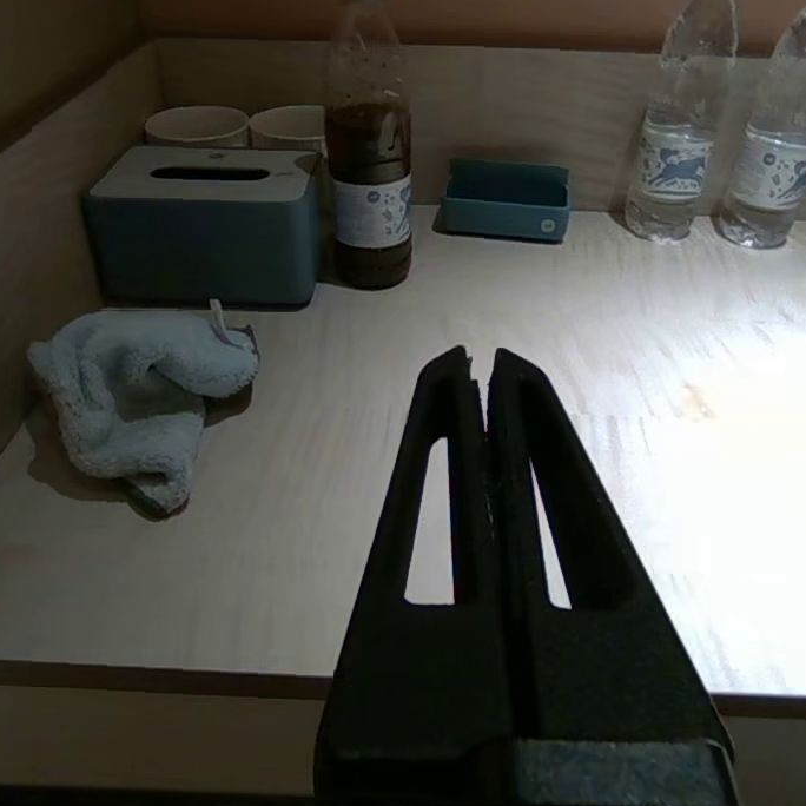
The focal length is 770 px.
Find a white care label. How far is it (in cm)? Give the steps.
Pixel: (772, 172)
Opposite edges: (763, 209), (780, 142)
Apparent span = sqrt((780 - 763)^2 + (209 - 142)^2) = 69 px
True span ≈ 5.7 cm
Depth = focal length * true span / apparent span = 770 * 5.7 / 69 = 63.6 cm
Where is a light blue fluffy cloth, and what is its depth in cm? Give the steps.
Pixel: (133, 363)
Opposite edges: (86, 472), (167, 311)
Apparent span = sqrt((167 - 86)^2 + (472 - 311)^2) = 180 px
True span ≈ 10.7 cm
Depth = focal length * true span / apparent span = 770 * 10.7 / 180 = 45.8 cm
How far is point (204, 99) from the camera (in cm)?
69.1
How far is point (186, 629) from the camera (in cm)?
36.3
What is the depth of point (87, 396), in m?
0.437
